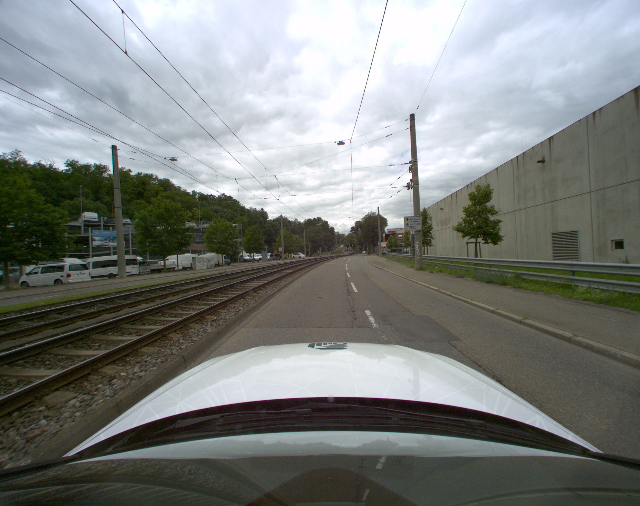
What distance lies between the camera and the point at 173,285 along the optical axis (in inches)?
468

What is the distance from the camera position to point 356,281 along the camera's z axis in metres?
12.7

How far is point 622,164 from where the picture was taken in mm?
10182

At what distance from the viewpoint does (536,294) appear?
712 cm

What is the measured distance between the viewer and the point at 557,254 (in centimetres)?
1361

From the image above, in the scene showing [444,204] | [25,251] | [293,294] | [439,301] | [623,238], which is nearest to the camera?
[439,301]

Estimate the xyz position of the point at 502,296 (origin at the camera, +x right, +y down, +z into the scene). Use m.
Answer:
(5.34, 1.33, 7.20)

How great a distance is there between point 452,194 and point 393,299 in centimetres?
2394

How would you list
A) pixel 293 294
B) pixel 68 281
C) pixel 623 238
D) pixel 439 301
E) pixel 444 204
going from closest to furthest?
pixel 439 301, pixel 293 294, pixel 623 238, pixel 68 281, pixel 444 204

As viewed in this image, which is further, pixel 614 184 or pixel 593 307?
pixel 614 184

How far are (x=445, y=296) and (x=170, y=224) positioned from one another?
91.8 feet

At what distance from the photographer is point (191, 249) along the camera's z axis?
4990 cm

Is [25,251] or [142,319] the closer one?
[142,319]

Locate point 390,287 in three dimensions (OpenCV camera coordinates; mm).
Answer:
(2904, 1533, 10477)

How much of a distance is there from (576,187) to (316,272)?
50.6ft

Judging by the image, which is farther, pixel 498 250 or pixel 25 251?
pixel 498 250

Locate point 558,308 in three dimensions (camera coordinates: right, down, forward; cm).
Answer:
(540, 130, 553)

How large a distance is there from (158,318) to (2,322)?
11.7 ft

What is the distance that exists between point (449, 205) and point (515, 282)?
70.6 ft

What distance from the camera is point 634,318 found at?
4.57m

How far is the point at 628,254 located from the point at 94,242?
186 ft

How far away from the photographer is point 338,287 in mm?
10404

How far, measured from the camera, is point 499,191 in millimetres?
18519
